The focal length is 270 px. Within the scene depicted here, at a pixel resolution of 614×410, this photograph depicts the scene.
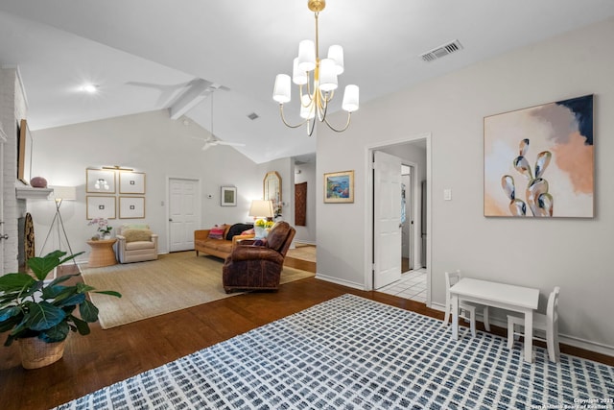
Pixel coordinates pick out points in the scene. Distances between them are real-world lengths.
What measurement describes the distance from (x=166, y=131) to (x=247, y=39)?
528cm

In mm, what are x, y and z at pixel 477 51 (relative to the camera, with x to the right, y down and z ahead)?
(1636, -1475, 2549)

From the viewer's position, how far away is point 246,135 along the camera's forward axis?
7230 mm

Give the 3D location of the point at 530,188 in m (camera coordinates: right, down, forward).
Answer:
(2.04, -0.15, 2.42)

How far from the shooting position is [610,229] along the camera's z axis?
2.11 m

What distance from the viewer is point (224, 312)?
2980 millimetres

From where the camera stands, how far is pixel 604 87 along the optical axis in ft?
6.95

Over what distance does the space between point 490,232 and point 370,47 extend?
219 cm

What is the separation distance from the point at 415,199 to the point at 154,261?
5.54 metres

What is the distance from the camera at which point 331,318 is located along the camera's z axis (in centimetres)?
281

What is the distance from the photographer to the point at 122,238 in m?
5.45

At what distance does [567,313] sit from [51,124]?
8.09m

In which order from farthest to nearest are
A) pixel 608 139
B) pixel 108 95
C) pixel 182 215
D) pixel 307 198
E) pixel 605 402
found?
1. pixel 307 198
2. pixel 182 215
3. pixel 108 95
4. pixel 608 139
5. pixel 605 402

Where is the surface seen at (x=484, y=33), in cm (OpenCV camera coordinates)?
(154, -149, 230)

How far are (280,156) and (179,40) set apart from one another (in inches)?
216

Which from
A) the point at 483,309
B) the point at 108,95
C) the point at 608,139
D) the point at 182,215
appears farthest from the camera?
the point at 182,215

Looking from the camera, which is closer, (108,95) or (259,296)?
(259,296)

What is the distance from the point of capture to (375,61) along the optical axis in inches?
110

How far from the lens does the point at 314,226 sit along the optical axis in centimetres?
848

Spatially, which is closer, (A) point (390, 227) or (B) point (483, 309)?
(B) point (483, 309)

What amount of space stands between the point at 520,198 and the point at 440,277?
1.15 m

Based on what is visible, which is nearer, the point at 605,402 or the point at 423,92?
the point at 605,402

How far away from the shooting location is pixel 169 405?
1568 millimetres
